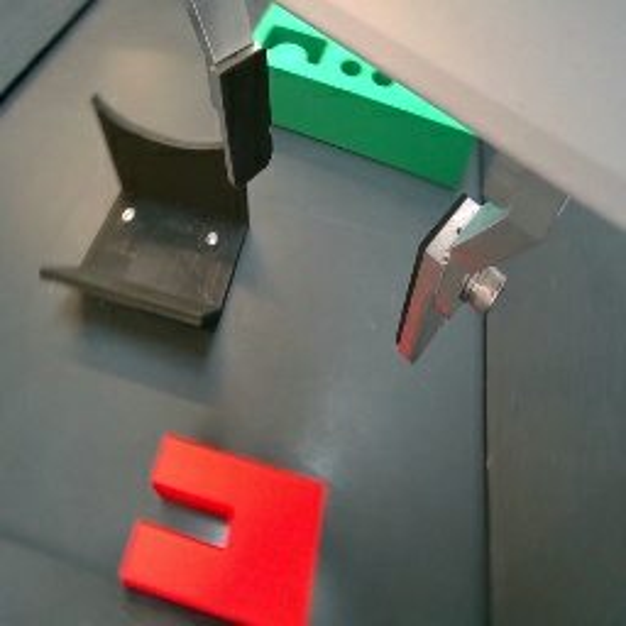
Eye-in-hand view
camera to the spot at <284, 407> distance pls
Options: 271 mm | 62 mm | 564 mm | 130 mm
-> 271 mm
I'm trying to tell which is farther from the camera, the spot at <179, 517> or the spot at <42, 343>.
Options: the spot at <179, 517> | the spot at <42, 343>
-> the spot at <42, 343>
Depth to the spot at <385, 458>, please.
Options: 89 mm | 152 mm | 53 mm | 259 mm
-> 259 mm
how far is it the spot at <179, 517> to the spot at <385, 458>
Options: 17 mm | 35 mm | 136 mm | 69 mm
-> 136 mm
From the viewpoint of this shot, is the spot at <64, 482> under 400 mm away?
Options: Yes | No
-> Yes
does the spot at <548, 316> sit further than 100 mm away from the lens
Options: Yes | No
-> Yes
Need depth of the spot at <426, 465> from the camera.
Options: 128 mm | 258 mm
-> 258 mm
